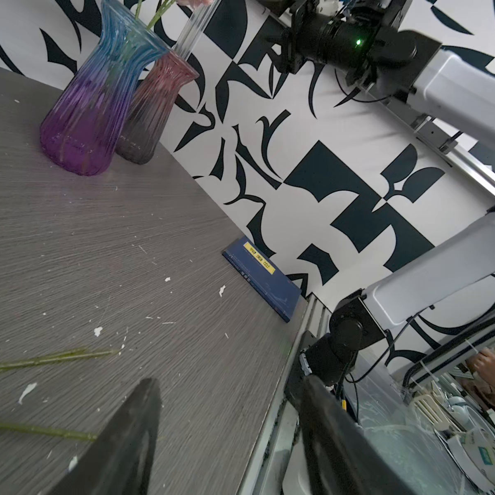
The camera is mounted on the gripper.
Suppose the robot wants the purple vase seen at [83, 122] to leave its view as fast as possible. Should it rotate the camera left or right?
right
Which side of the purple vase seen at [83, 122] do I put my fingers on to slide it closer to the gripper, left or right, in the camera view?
left
